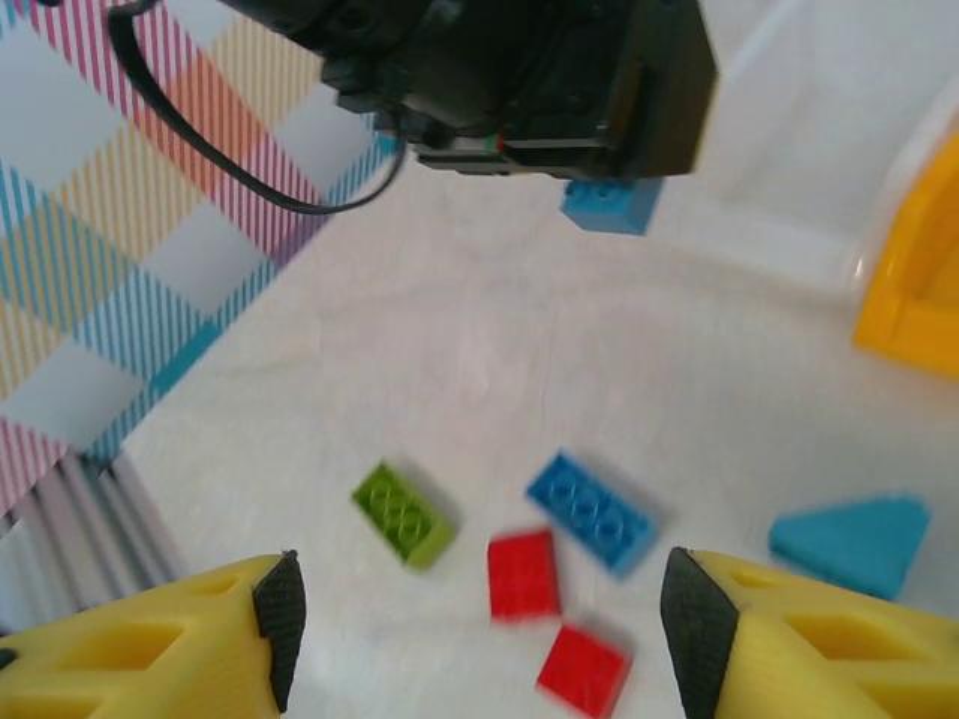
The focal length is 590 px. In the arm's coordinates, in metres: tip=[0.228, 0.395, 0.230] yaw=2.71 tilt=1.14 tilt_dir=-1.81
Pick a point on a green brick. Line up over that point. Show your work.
Green brick: pixel (417, 532)
Going straight down, the gripper lands: below the image
Offset right in the image ≈ -0.120 m
Offset up in the image ≈ 0.095 m
Image right, in the arm's axes = (cos(yaw), sin(yaw)) = (cos(2.71), sin(2.71)) = (-0.908, 0.418)
Image up, in the arm's axes = (-sin(yaw), cos(yaw)) = (-0.418, -0.908)
Move = offset right × image right + offset up × image up = -0.120 × (-0.908, 0.418) + 0.095 × (-0.418, -0.908) = (0.069, -0.136) m
Target = tip + move = (0.228, 0.395) + (0.069, -0.136) = (0.297, 0.259) m
Length of the move = √(0.069² + (-0.136)²) = 0.153 m
Lined up before moving (within 0.02 m)? 0.153 ≥ 0.02, so no
